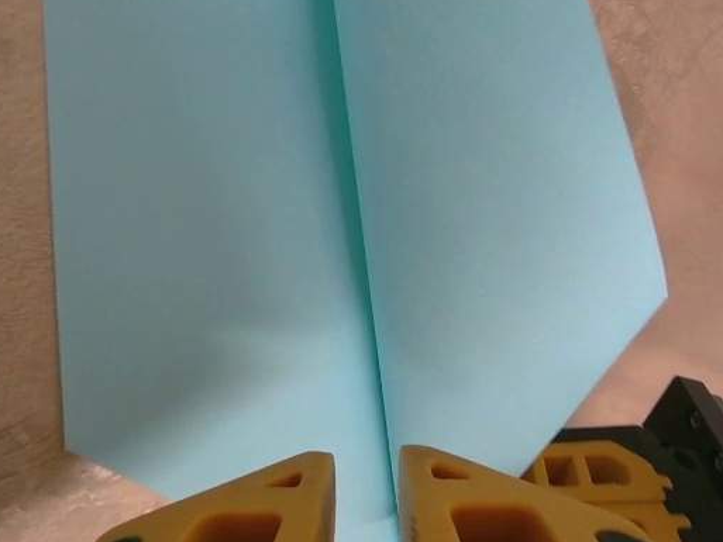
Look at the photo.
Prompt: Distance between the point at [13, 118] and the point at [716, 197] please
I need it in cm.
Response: I get 29.3 cm.

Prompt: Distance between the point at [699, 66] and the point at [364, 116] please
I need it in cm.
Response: I get 17.0 cm.

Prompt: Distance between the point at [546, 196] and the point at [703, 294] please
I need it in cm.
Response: I get 19.7 cm.

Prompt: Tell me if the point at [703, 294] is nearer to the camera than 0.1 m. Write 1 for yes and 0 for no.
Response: 0

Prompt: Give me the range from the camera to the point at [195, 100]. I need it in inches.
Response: Looks like 3.4 in.

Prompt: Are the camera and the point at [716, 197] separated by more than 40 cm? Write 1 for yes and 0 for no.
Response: 0

